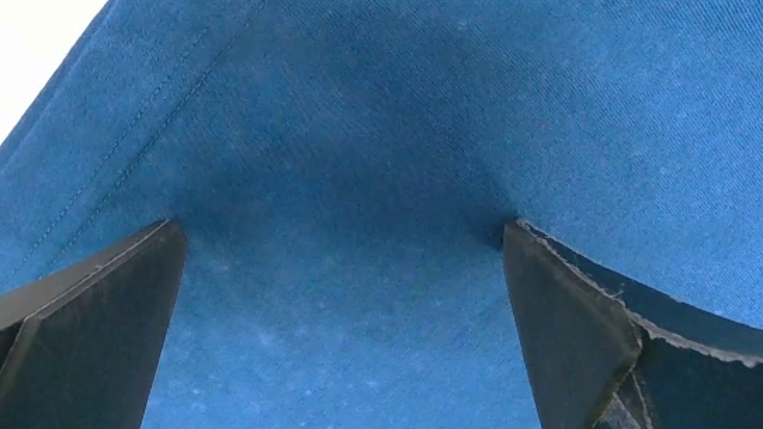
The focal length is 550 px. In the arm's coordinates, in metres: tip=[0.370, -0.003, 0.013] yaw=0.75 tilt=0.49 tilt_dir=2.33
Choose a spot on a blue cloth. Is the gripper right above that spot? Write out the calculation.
Blue cloth: at (420, 23)
Going straight down, the gripper lands at: (341, 230)
Offset right in the image ≈ 0.020 m
Offset up in the image ≈ 0.055 m
Image right, in the arm's axes = (cos(yaw), sin(yaw)) = (cos(0.75), sin(0.75)) = (0.732, 0.682)
Image up, in the arm's axes = (-sin(yaw), cos(yaw)) = (-0.682, 0.732)
Move = offset right × image right + offset up × image up = 0.020 × (0.732, 0.682) + 0.055 × (-0.682, 0.732) = (-0.023, 0.054) m
Target = tip + move = (0.370, -0.003) + (-0.023, 0.054) = (0.347, 0.051) m
Length of the move = √((-0.023)² + 0.054²) = 0.059 m
Lined up (within 0.02 m)? 0.059 ≥ 0.02, so no
